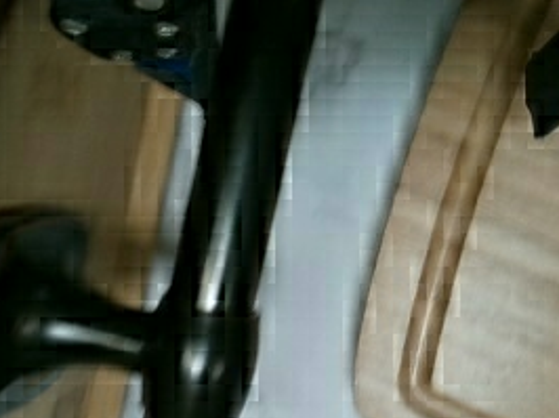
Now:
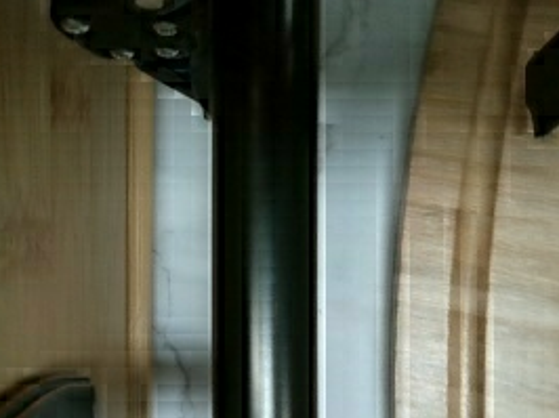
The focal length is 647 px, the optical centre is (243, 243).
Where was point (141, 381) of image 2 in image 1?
[142, 247]
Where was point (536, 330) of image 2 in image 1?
[505, 264]
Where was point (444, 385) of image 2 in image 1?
[412, 296]
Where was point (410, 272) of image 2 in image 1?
[406, 194]
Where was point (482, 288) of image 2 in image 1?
[465, 220]
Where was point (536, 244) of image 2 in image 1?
[523, 187]
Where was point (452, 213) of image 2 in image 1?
[453, 145]
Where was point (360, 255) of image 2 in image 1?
[364, 172]
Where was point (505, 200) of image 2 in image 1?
[504, 142]
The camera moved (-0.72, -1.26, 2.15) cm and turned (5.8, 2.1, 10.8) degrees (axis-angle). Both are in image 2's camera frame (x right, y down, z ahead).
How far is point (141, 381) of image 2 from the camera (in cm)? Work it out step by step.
In image 1: (142, 247)
Lens distortion: small
With the camera's turn undone = (142, 247) rotated by (-5.8, -2.1, -10.8) degrees = (126, 334)
Shift in y = 334 − 381 = -47 px
Pixels from centre = 334 − 243 = 91 px
Depth = (focal length × move down − pixels from centre × move ahead) ÷ shift = (647 × (-1.26) − 91 × 2.15) ÷ (-47) = (-815.22 − 195.65) ÷ (-47) = -1010.87 ÷ (-47) = 21.5 cm
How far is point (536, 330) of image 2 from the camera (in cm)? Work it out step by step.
In image 1: (505, 264)
Lens distortion: small
With the camera's turn undone = (505, 264) rotated by (-5.8, -2.1, -10.8) degrees = (484, 282)
Shift in x = 484 − 536 = -52 px
Pixels from centre = 484 − 243 = 241 px
Depth = (focal length × move right − pixels from centre × move ahead) ÷ shift = (647 × (-0.72) − 241 × 2.15) ÷ (-52) = (-465.84 − 518.15) ÷ (-52) = -983.99 ÷ (-52) = 18.9 cm
